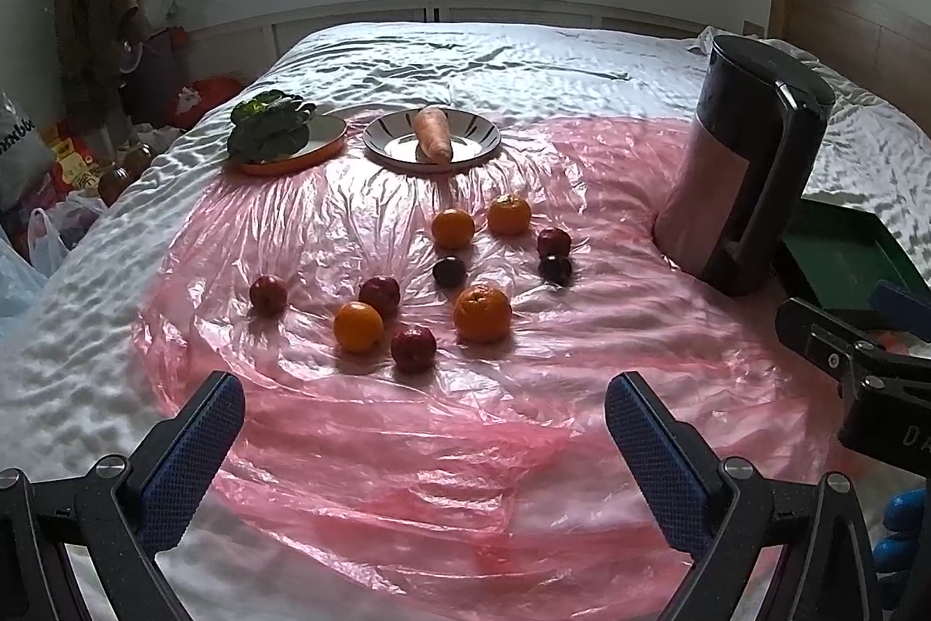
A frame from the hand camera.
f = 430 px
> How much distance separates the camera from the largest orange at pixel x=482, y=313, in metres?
I'd estimate 0.308 metres.
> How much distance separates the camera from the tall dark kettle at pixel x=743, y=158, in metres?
I'd estimate 0.279 metres.
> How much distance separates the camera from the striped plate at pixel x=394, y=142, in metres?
I'd estimate 0.623 metres.
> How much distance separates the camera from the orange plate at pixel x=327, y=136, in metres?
I'd estimate 0.595 metres.
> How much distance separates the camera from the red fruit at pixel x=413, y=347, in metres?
I'd estimate 0.294 metres.
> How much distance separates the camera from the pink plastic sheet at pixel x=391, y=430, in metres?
I'd estimate 0.247 metres.
